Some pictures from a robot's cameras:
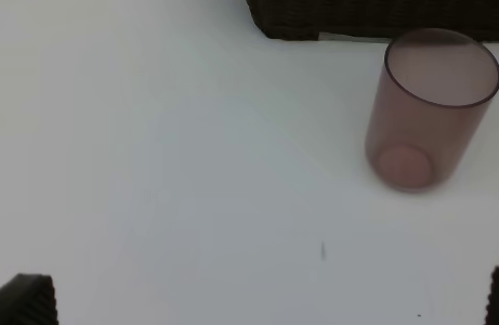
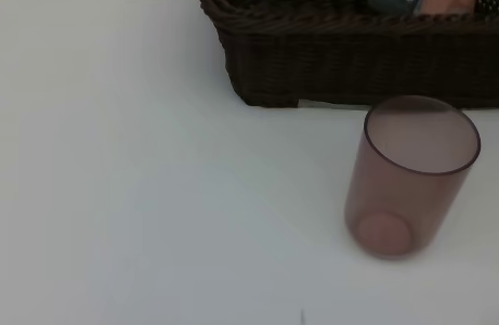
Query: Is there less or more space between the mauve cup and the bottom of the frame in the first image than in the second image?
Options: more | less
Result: more
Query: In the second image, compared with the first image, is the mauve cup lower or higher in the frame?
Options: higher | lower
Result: lower
